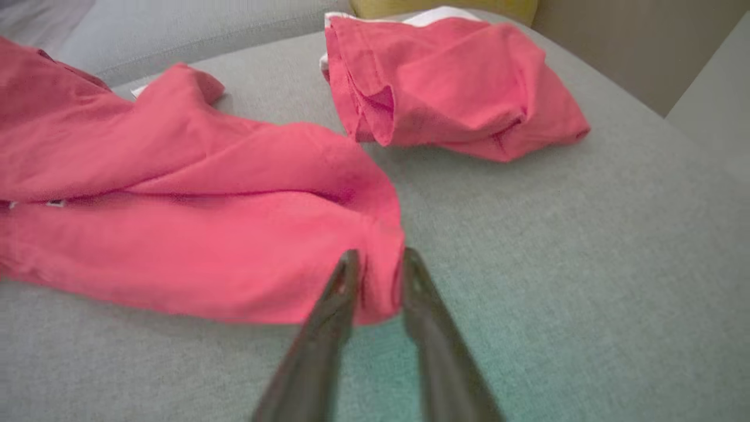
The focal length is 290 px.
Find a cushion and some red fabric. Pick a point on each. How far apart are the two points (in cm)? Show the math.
Cushion: at (582, 241), depth ≈ 16.0 cm
Red fabric: at (449, 84), depth ≈ 17.0 cm
Gap across the image ≈ 11.8 cm
Depth gap = 17.0 - 16.0 = 1.0 cm
Distance = sqrt(gap across the image^2 + depth gap^2) = sqrt(11.8^2 + 1.0^2) = 11.8 cm
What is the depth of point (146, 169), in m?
0.161
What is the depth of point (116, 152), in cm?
16.8
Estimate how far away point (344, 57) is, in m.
0.175
